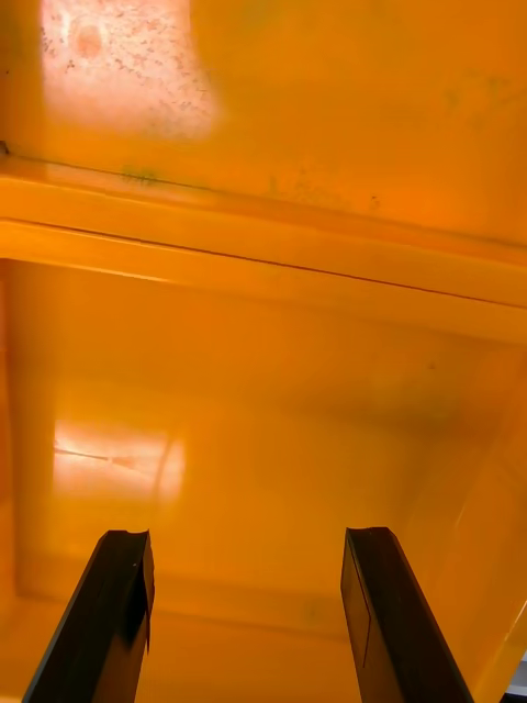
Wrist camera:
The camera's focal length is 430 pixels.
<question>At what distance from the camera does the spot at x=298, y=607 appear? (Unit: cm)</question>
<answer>32.1 cm</answer>
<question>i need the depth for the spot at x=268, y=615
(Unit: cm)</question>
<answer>32.5 cm</answer>
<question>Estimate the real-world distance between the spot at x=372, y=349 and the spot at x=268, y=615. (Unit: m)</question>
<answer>0.225 m</answer>
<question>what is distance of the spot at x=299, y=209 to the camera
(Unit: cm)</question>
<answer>21.7 cm</answer>
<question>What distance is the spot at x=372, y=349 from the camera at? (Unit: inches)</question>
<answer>9.7 in</answer>
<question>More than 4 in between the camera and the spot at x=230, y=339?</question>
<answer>yes</answer>
